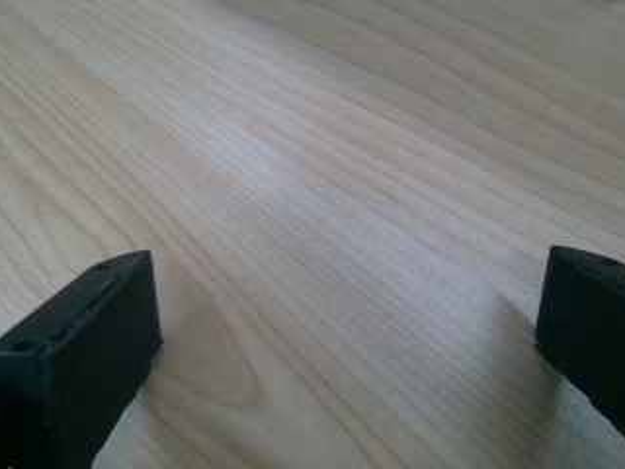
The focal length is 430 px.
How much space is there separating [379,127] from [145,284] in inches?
3.19

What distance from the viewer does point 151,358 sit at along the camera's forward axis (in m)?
0.089

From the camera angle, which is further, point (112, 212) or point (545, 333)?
point (112, 212)

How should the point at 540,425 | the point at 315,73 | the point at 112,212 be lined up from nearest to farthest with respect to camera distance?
the point at 540,425 → the point at 112,212 → the point at 315,73

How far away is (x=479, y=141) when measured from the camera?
0.124 m

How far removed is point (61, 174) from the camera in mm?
118

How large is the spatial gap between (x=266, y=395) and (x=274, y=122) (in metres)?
0.077

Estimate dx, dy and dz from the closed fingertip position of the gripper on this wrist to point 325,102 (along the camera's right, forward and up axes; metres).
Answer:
(-0.005, 0.018, 0.047)

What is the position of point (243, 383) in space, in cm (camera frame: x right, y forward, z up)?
(-1.5, 9.3, -3.3)

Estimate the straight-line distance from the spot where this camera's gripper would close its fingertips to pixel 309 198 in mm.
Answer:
19

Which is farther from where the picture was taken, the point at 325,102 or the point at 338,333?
the point at 325,102

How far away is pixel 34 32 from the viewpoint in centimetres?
14.5

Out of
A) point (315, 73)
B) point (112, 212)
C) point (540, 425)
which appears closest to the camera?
point (540, 425)

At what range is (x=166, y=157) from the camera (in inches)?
4.76

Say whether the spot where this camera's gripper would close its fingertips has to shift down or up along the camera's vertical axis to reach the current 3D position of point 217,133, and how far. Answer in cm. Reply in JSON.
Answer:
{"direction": "up", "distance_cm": 3.6}

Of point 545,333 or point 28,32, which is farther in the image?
point 28,32

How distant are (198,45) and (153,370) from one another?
10.6 cm

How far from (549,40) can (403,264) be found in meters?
0.102

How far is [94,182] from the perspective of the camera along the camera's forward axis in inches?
4.59

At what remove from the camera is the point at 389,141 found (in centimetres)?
12.4

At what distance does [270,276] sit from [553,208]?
7.8 cm

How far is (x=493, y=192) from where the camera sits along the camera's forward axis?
0.116 meters

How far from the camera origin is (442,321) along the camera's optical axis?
100 mm

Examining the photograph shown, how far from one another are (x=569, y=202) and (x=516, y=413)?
0.059m

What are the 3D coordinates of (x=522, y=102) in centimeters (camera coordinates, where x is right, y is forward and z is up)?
(6.5, 13.1, 4.1)

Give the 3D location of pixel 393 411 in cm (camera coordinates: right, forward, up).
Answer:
(1.7, 9.0, -3.8)

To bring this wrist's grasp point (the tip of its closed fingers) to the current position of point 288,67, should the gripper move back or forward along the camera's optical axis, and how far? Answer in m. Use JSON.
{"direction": "forward", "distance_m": 0.025}
